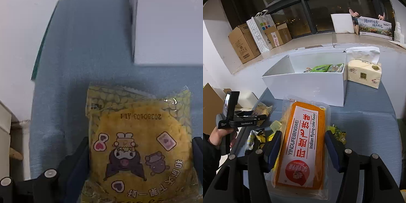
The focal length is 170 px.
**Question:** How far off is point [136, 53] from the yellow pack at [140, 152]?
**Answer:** Roughly 0.104 m.

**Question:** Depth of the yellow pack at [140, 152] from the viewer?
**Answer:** Roughly 0.103 m.

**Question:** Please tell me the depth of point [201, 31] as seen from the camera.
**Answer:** Roughly 0.127 m.

